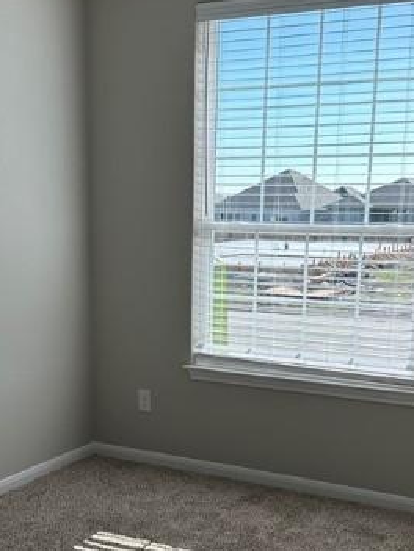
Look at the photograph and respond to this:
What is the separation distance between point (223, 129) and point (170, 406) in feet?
4.55

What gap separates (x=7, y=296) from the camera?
3.65 meters

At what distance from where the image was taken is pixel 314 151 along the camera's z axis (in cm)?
357

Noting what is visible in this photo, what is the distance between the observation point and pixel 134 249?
406cm

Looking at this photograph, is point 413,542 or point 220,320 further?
point 220,320

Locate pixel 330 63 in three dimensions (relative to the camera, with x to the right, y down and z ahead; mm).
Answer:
(524, -892, 3521)

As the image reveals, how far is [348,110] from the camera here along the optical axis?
11.4ft

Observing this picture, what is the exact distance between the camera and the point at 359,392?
11.6 feet

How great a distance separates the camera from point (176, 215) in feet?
12.9

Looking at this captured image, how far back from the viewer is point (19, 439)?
373cm

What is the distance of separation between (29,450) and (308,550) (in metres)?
1.52

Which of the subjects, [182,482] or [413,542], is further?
[182,482]

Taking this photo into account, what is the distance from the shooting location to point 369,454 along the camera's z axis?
3.53 metres

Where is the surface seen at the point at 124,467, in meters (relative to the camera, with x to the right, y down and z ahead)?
(-0.43, 1.00, 3.99)

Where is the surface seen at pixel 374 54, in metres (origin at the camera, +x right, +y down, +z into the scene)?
(0.69, -0.91, 3.44)

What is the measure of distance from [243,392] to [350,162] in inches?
46.5

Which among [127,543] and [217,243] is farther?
[217,243]

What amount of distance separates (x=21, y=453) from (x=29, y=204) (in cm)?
119

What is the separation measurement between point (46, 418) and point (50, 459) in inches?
8.6

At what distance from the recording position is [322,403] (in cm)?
362

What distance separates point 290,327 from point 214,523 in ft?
3.27
